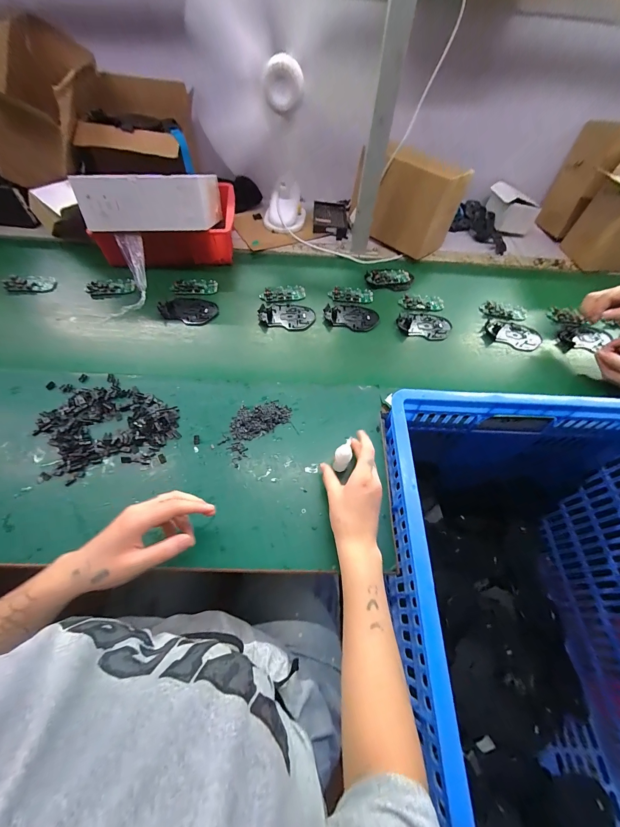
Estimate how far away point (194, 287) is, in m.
0.67
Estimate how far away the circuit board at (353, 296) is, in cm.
68.9
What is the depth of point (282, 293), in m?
0.67
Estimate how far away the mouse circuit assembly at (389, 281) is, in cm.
72.0
